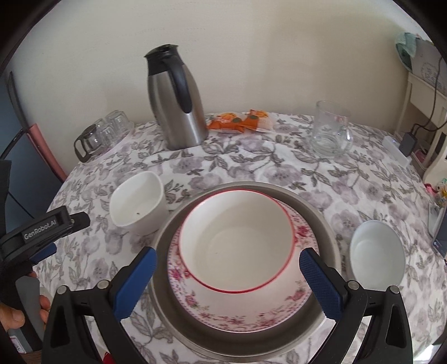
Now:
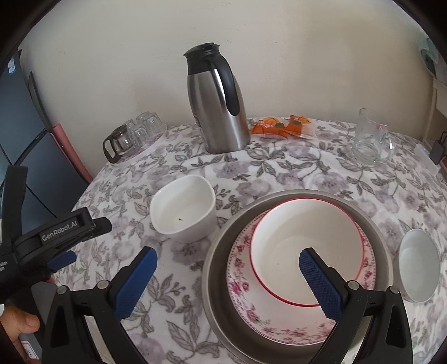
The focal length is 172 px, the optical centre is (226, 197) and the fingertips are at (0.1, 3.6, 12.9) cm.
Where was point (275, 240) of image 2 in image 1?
[212, 231]
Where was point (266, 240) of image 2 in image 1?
[200, 231]
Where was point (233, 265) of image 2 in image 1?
[174, 253]
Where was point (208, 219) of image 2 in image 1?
[158, 213]
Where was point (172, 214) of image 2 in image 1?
[130, 209]
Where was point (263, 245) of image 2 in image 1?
[197, 236]
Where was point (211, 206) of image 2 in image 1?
[158, 200]
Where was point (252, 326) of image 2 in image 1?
[189, 310]
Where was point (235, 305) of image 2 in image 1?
[174, 290]
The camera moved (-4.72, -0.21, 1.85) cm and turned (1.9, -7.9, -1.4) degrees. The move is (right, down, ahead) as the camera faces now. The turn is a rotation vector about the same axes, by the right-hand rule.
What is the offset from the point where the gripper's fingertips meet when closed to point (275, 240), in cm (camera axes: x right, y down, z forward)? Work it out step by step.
Match in image 1: (212, 231)
Lens distortion: too large to triangulate
Depth by eye ~ 19.5 cm
Right of the camera ~ 5.8 cm
Down from the camera ~ 5.1 cm
From the fingertips = (right, down, depth) - fingertips = (5.8, 5.1, 19.5) - (0.1, 3.6, 12.9) = (5.7, 1.5, 6.6) cm
If I closed now, would that point be between the fingertips? no
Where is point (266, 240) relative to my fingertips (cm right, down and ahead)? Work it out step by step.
Match in image 1: (200, 231)
Lens distortion: small
Corrected for the turn = (200, 231) rotated by (-1.9, 7.9, 1.4) degrees = (223, 236)
Disparity in x = 223 - 266 = -43 px
Pixels from centre = 223 - 226 = -3 px
Depth = (focal length * move right - pixels from centre * move ahead) / disparity = (172 * (-4.72) - (-3) * 1.85) / (-43) = (-811.84 - (-5.55)) / (-43) = -806.29 / (-43) = 18.8 cm
Right of the camera ~ 4.5 cm
Down from the camera ~ 4.8 cm
From the fingertips = (right, down, depth) - fingertips = (4.5, 4.8, 18.8) - (0.1, 3.6, 12.9) = (4.4, 1.2, 5.9) cm
If I closed now, would that point be between the fingertips? no
